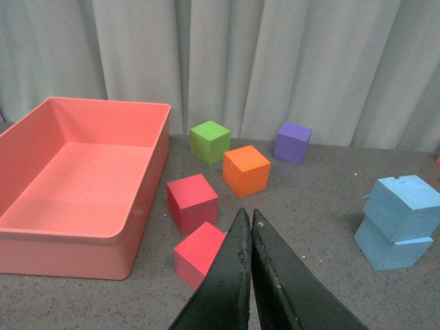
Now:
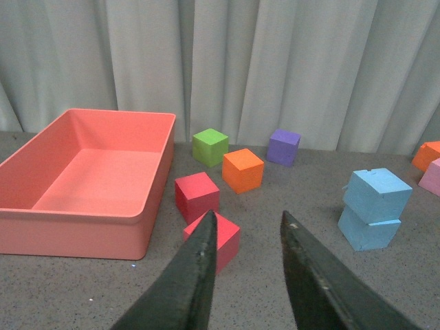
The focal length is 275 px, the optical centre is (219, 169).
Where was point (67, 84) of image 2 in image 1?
[48, 68]
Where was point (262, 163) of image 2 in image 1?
[268, 163]
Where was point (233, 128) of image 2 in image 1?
[236, 120]
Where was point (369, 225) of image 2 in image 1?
[395, 243]
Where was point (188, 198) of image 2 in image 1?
[182, 207]
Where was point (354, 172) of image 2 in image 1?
[379, 180]
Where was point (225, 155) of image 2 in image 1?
[226, 153]
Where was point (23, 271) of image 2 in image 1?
out of view
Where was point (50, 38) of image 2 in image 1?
[27, 15]
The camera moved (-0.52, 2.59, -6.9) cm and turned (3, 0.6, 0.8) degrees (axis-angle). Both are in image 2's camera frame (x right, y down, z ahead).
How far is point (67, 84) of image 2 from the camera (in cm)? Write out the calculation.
In image 1: (48, 68)
Lens distortion: small
Corrected for the turn = (48, 68) rotated by (-3, -0.6, -0.8) degrees = (46, 86)
Shift in x = 46 - 67 = -21 px
Pixels from centre = 46 - 219 = -173 px
Depth = (focal length * move right - pixels from centre * move ahead) / shift = (275 * (-0.52) - (-173) * (-6.9)) / (-21) = (-143 - 1193.7) / (-21) = -1336.7 / (-21) = 63.7 cm
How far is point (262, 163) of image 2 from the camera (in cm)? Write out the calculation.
In image 1: (268, 163)
Lens distortion: small
Corrected for the turn = (268, 163) rotated by (-3, -0.6, -0.8) degrees = (265, 177)
Shift in y = 177 - 163 = 14 px
Pixels from centre = 177 - 169 = 8 px
Depth = (focal length * move down - pixels from centre * move ahead) / shift = (275 * 2.59 - 8 * (-6.9)) / 14 = (712.25 - (-55.2)) / 14 = 767.45 / 14 = 54.8 cm
